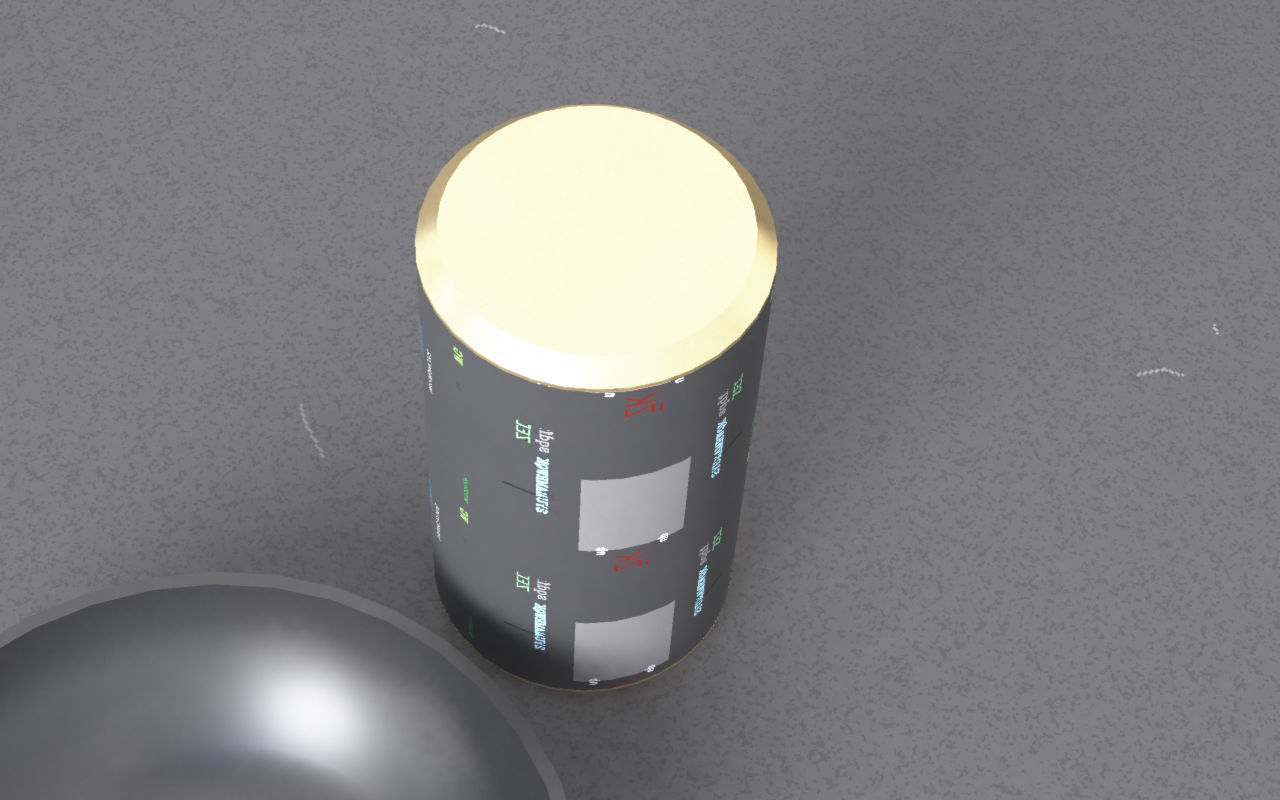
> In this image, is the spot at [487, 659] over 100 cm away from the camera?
No
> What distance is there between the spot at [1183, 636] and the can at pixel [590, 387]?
18.0 cm
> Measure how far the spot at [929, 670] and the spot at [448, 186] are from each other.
16.3 cm
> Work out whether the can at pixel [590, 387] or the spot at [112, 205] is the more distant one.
The spot at [112, 205]
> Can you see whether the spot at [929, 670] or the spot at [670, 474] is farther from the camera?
The spot at [929, 670]
